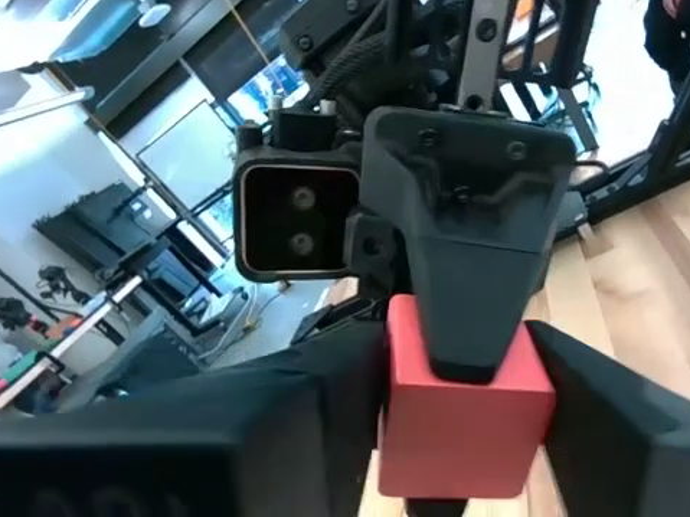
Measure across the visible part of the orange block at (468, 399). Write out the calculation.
Physical size ≈ 3.0 cm
Edges: (390, 395), (553, 404)
Apparent size = √((553 − 390)² + (404 − 395)²) = 163 px
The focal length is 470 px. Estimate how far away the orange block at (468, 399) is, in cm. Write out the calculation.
Depth = focal length × physical size ÷ apparent size = 470 × 3.0 ÷ 163 = 8.7 cm
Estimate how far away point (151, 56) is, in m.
4.413
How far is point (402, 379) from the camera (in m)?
0.085
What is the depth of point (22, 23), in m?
3.376
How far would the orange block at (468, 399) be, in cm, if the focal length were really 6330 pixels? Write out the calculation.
Depth = focal length × physical size ÷ apparent size = 6330 × 3.0 ÷ 163 = 116.5 cm
